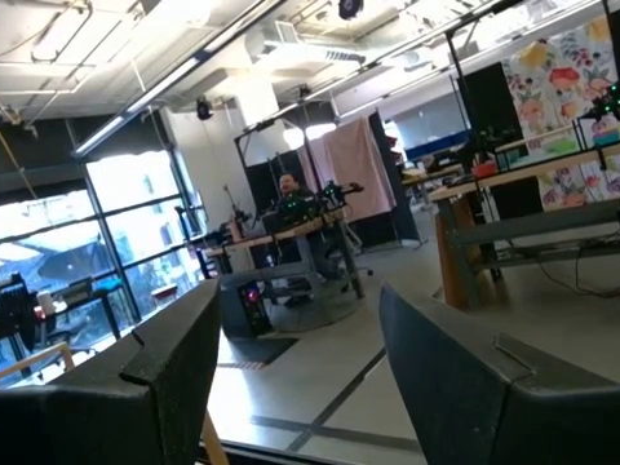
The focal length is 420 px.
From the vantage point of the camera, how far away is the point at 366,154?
16.382ft

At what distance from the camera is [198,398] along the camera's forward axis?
0.270ft

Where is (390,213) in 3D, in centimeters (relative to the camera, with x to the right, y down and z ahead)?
(96.0, -22.8, 520.7)

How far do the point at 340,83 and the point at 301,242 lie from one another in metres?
2.58

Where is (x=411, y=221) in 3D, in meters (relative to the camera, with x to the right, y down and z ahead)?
(1.180, -0.131, 5.097)

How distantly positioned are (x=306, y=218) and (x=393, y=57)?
2.67 m

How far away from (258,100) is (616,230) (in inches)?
156.40

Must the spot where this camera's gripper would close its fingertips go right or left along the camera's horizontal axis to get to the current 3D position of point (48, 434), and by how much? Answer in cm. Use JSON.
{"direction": "left", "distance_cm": 2.4}

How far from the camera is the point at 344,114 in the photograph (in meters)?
5.55

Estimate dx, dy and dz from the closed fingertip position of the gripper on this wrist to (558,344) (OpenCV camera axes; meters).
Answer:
(1.231, 0.538, 2.087)

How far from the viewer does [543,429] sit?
0.182 feet

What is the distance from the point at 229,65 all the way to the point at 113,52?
137.8 centimetres

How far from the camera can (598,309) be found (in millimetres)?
2431

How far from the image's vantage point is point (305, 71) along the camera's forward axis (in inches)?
211.16

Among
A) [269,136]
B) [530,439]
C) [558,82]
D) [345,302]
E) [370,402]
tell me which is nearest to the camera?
[530,439]

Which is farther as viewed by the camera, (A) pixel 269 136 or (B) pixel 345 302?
(A) pixel 269 136

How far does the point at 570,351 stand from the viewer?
6.910 feet

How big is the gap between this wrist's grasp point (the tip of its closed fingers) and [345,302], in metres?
3.74

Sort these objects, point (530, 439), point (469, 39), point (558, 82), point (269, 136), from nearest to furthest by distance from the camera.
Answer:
point (530, 439)
point (558, 82)
point (469, 39)
point (269, 136)

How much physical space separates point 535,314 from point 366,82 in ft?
12.02

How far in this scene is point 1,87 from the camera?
359.9 cm

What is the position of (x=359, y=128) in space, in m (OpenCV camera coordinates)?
(0.566, -1.212, 4.984)

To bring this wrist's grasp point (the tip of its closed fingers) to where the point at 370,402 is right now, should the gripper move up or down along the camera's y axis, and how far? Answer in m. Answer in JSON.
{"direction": "down", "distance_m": 0.817}

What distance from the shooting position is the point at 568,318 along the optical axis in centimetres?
242.6

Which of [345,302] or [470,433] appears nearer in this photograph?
[470,433]

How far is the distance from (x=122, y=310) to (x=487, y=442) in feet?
16.27

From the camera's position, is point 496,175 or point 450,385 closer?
point 450,385
